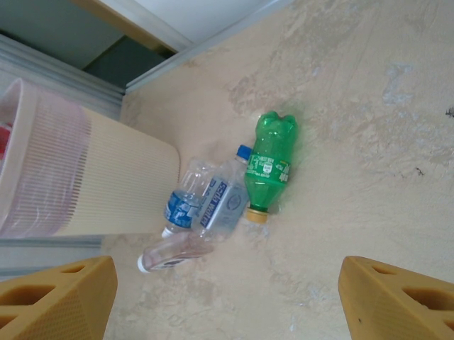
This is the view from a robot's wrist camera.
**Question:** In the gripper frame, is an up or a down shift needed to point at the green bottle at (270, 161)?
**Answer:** Down

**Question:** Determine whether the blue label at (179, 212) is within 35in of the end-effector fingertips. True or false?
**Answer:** True

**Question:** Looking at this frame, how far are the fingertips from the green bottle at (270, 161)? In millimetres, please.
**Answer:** Approx. 298mm

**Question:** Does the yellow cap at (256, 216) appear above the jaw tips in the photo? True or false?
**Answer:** True

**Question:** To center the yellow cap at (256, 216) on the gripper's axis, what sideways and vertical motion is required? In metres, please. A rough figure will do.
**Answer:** Right by 0.04m / down by 0.17m

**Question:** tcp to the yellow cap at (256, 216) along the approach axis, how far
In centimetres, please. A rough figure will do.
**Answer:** Approx. 25cm

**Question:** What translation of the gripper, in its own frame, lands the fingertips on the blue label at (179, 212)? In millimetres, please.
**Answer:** Left by 85mm / down by 213mm / forward by 327mm

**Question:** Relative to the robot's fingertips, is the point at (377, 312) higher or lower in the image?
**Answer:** Lower

